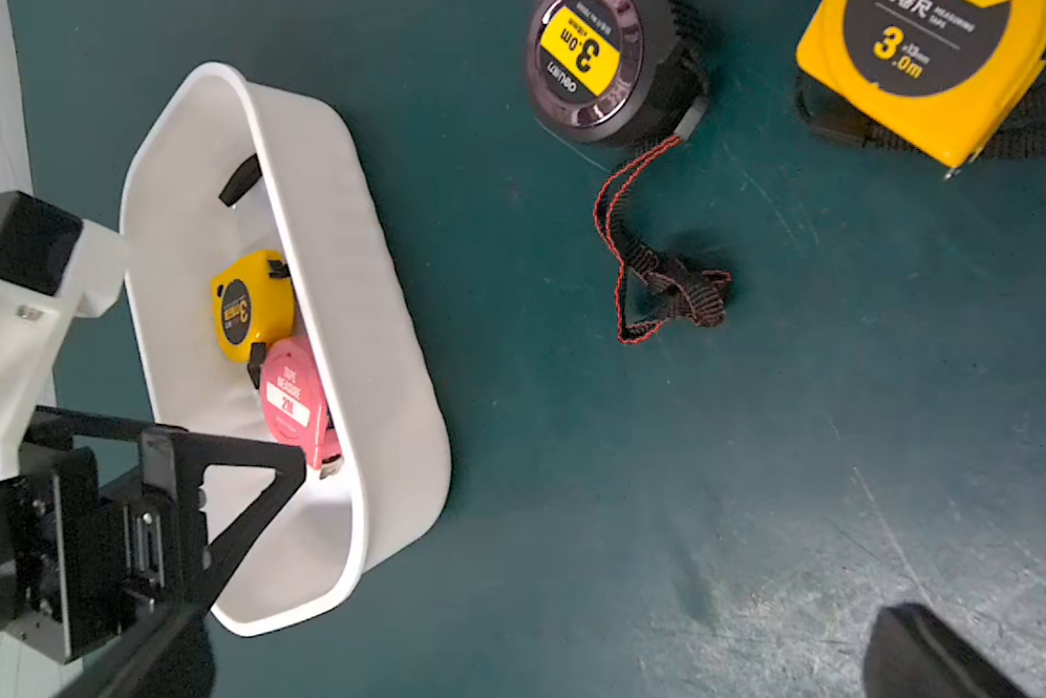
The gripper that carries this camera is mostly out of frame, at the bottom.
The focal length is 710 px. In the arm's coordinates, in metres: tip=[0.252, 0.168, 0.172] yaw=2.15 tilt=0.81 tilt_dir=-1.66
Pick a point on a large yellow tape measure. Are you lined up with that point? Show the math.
Large yellow tape measure: pixel (932, 33)
Spot straight below the gripper: (861, 429)
Error right in the picture ≈ 0.024 m
Error up in the picture ≈ 0.106 m
Picture right, in the arm's axes = (cos(yaw), sin(yaw)) = (cos(2.15), sin(2.15)) = (-0.547, 0.837)
Picture up, in the arm's axes = (-sin(yaw), cos(yaw)) = (-0.837, -0.547)
Move = error right × picture right + error up × picture up = 0.024 × (-0.547, 0.837) + 0.106 × (-0.837, -0.547) = (-0.102, -0.038) m
Goal = tip + move = (0.252, 0.168) + (-0.102, -0.038) = (0.150, 0.130) m
Distance to move = √((-0.102)² + (-0.038)²) = 0.109 m
Lined up (within 0.02 m)? 0.109 ≥ 0.02, so no
